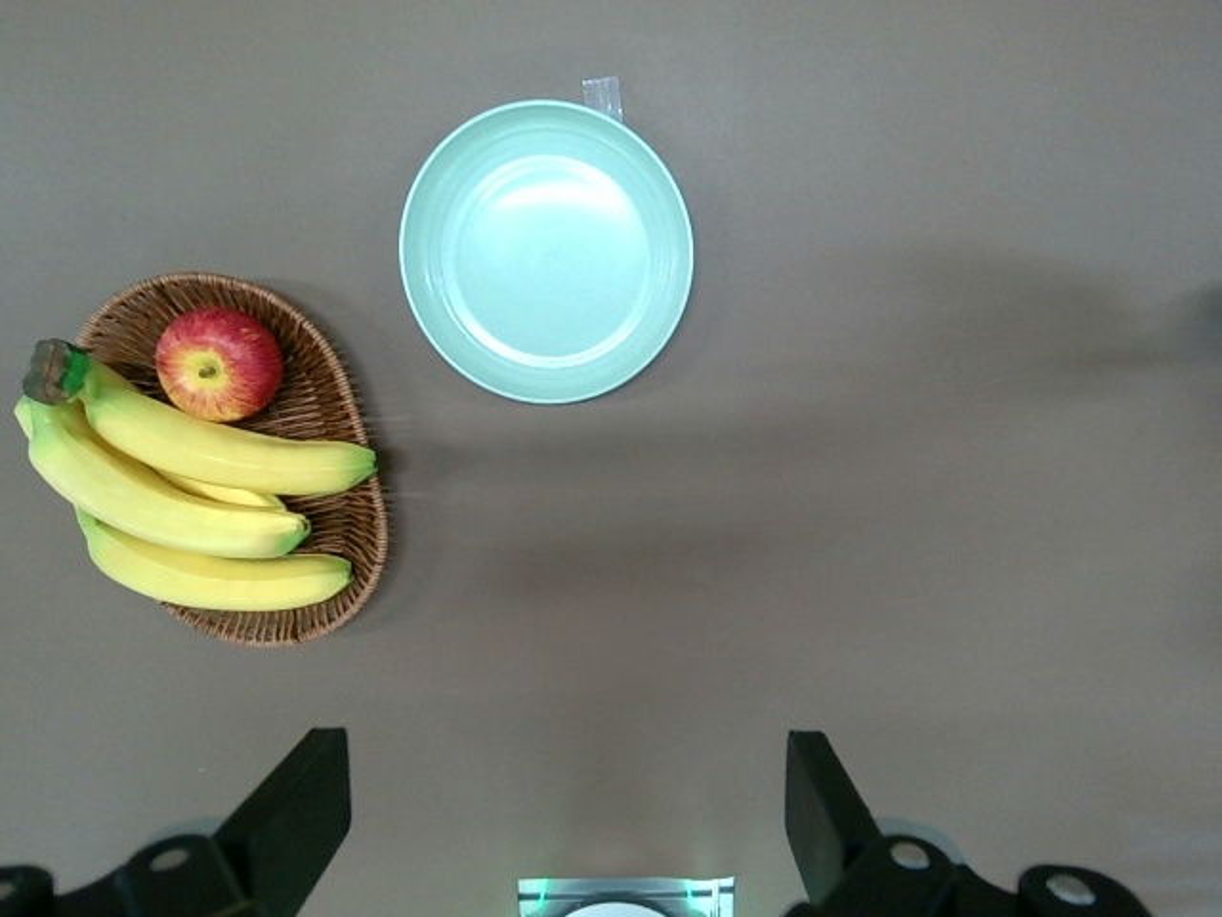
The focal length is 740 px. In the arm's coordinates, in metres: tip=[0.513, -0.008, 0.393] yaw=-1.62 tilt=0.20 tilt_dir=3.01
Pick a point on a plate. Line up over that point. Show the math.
Plate: pixel (545, 234)
Spot straight below the gripper: (610, 398)
Offset right in the picture ≈ -0.043 m
Offset up in the picture ≈ 0.116 m
Picture right, in the arm's axes = (cos(yaw), sin(yaw)) = (cos(-1.62), sin(-1.62)) = (-0.049, -0.999)
Picture up, in the arm's axes = (-sin(yaw), cos(yaw)) = (0.999, -0.049)
Move = offset right * picture right + offset up * picture up = -0.043 * (-0.049, -0.999) + 0.116 * (0.999, -0.049) = (0.118, 0.037) m
Target = tip + move = (0.513, -0.008) + (0.118, 0.037) = (0.631, 0.029) m
Distance to move = sqrt(0.118^2 + 0.037^2) = 0.124 m
Lined up before moving (within 0.02 m)? 0.124 >= 0.02, so no
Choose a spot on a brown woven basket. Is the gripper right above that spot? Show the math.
Brown woven basket: pixel (316, 405)
Spot straight below the gripper: (610, 398)
Offset right in the picture ≈ -0.213 m
Offset up in the picture ≈ 0.001 m
Picture right, in the arm's axes = (cos(yaw), sin(yaw)) = (cos(-1.62), sin(-1.62)) = (-0.049, -0.999)
Picture up, in the arm's axes = (-sin(yaw), cos(yaw)) = (0.999, -0.049)
Move = offset right * picture right + offset up * picture up = -0.213 * (-0.049, -0.999) + 0.001 * (0.999, -0.049) = (0.011, 0.213) m
Target = tip + move = (0.513, -0.008) + (0.011, 0.213) = (0.524, 0.205) m
Distance to move = sqrt(0.011^2 + 0.213^2) = 0.213 m
Lined up (within 0.02 m)? 0.213 >= 0.02, so no
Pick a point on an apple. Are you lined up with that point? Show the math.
Apple: pixel (218, 354)
Spot straight below the gripper: (610, 398)
Offset right in the picture ≈ -0.251 m
Offset up in the picture ≈ 0.047 m
Picture right, in the arm's axes = (cos(yaw), sin(yaw)) = (cos(-1.62), sin(-1.62)) = (-0.049, -0.999)
Picture up, in the arm's axes = (-sin(yaw), cos(yaw)) = (0.999, -0.049)
Move = offset right * picture right + offset up * picture up = -0.251 * (-0.049, -0.999) + 0.047 * (0.999, -0.049) = (0.059, 0.248) m
Target = tip + move = (0.513, -0.008) + (0.059, 0.248) = (0.572, 0.240) m
Distance to move = sqrt(0.059^2 + 0.248^2) = 0.255 m
Lined up (within 0.02 m)? 0.255 >= 0.02, so no
